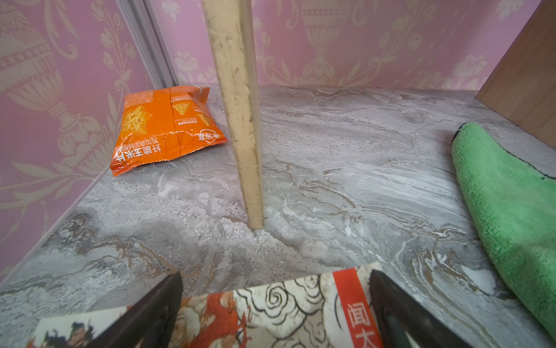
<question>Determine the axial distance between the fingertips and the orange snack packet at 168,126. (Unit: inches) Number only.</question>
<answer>6.7</answer>
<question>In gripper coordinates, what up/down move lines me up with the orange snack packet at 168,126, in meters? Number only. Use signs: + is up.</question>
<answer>0.027</answer>
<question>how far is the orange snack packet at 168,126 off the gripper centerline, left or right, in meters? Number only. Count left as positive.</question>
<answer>0.128</answer>
